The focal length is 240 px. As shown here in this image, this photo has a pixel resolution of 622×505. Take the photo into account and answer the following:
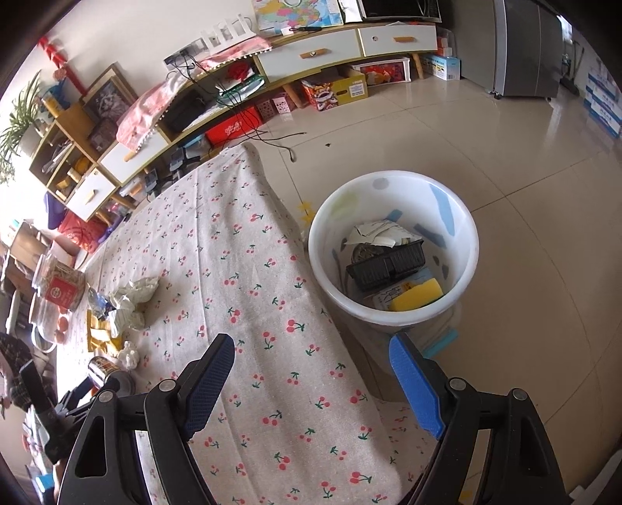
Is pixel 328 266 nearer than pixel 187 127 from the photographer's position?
Yes

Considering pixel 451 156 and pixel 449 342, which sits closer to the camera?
pixel 449 342

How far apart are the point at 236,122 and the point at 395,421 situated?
127.7 centimetres

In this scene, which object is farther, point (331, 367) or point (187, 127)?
point (187, 127)

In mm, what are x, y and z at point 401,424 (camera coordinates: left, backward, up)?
(-110, -239, -186)

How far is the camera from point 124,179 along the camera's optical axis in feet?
2.951

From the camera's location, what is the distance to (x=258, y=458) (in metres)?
0.163

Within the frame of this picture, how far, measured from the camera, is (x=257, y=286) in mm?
246

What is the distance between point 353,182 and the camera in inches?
10.98

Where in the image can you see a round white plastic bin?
(393, 248)

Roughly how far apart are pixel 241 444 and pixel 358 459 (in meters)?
0.106

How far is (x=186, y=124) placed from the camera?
88.1cm

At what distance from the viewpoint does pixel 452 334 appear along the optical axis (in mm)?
337

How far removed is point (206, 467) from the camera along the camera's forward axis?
0.547 ft

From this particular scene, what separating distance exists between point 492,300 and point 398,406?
349 mm

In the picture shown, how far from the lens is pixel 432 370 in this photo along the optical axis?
0.079m

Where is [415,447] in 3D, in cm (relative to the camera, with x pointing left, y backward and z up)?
(-11.2, -19.3, -19.0)

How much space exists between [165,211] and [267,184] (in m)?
0.197
